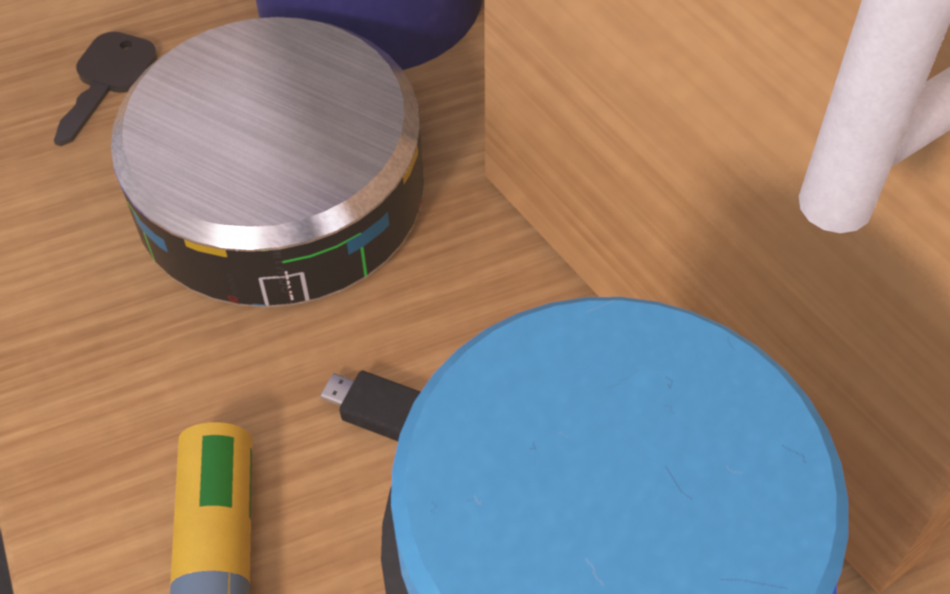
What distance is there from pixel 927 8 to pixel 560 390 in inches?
2.63

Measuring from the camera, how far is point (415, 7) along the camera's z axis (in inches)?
15.11

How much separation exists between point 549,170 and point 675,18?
0.089 meters

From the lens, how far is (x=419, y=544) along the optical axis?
0.160m

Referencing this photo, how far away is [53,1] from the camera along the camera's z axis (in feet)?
1.386

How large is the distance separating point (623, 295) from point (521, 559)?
183 mm

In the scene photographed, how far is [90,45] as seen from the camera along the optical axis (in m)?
0.406

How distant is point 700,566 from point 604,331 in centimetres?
3.6

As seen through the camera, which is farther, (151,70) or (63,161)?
(63,161)

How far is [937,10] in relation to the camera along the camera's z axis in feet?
0.488

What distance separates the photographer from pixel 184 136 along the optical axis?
1.120 ft

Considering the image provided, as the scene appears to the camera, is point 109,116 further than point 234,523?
Yes

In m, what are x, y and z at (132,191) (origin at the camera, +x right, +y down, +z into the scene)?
(-0.091, -0.028, 0.334)

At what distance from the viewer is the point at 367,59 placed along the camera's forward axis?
35.7 centimetres

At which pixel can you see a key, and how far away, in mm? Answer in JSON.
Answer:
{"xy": [105, 76], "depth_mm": 398}

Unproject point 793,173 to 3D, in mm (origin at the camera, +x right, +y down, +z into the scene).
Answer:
(62, -24, 245)

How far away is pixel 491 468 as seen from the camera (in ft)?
0.543

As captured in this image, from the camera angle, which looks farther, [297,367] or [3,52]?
[3,52]
